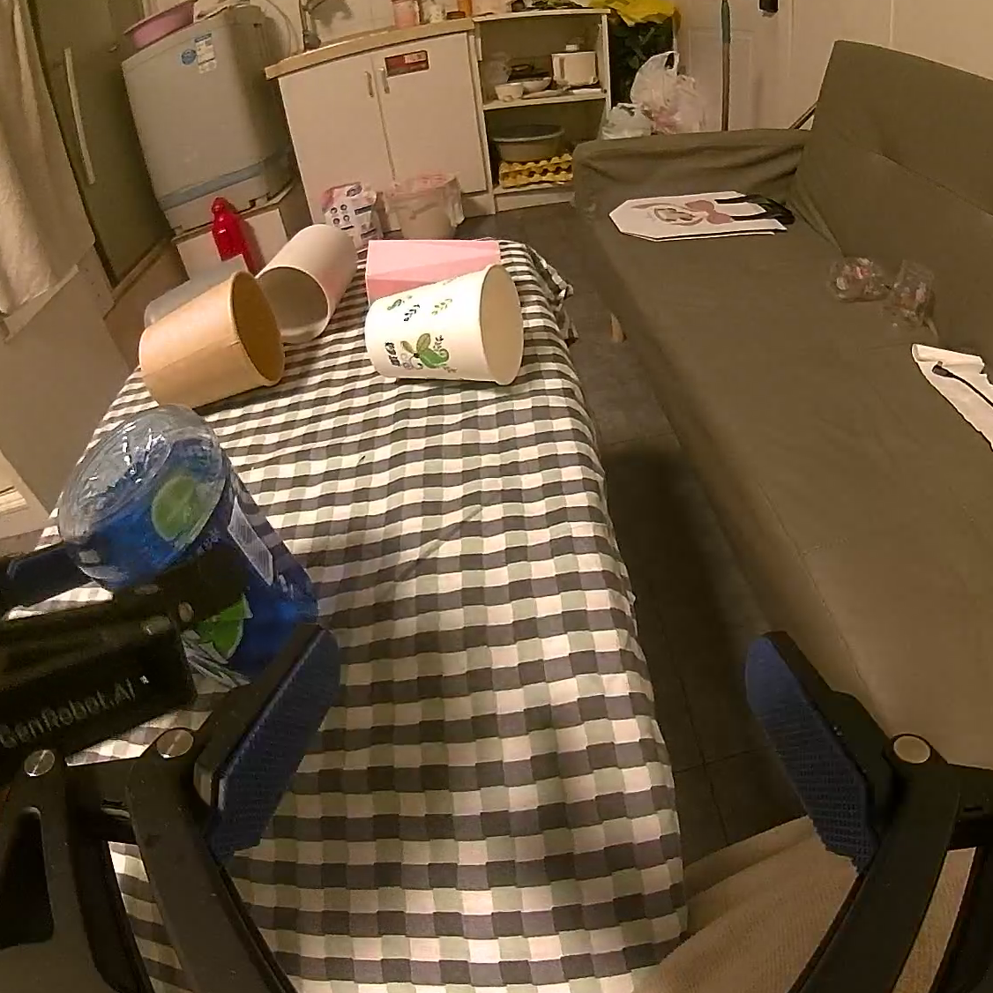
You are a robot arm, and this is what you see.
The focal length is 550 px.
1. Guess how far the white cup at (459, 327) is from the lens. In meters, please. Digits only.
0.282
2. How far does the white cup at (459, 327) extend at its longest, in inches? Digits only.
3.7
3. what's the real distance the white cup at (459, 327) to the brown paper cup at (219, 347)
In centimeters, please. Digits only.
16.5
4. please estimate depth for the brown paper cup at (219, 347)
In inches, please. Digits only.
11.8
